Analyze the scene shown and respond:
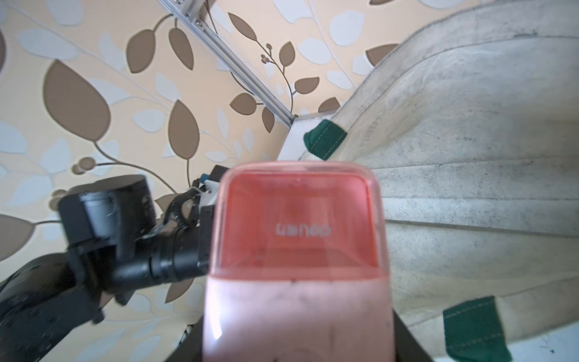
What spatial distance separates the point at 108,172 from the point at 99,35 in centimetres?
28.7

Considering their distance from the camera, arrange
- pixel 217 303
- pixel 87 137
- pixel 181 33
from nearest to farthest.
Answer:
1. pixel 217 303
2. pixel 87 137
3. pixel 181 33

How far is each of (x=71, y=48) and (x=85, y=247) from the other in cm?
47.6

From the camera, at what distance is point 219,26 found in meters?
0.569

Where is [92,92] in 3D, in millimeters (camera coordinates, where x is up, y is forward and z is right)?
(182, 455, -445)

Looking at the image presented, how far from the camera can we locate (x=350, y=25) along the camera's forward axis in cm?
39.9

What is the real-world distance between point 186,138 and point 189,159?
0.185 ft

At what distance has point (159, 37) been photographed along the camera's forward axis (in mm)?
530

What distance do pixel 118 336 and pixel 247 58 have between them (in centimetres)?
79.3

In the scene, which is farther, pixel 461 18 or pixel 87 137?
pixel 87 137

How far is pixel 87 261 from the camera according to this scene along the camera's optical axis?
0.662 feet

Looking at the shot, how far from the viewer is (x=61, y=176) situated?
1.423ft

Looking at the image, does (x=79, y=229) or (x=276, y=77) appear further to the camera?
(x=276, y=77)

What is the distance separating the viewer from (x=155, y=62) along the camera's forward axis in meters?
0.529

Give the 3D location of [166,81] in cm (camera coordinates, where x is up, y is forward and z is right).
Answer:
(24.6, 55.0, -33.7)

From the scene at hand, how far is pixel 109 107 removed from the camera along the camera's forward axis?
0.476 metres

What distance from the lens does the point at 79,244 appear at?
0.194m
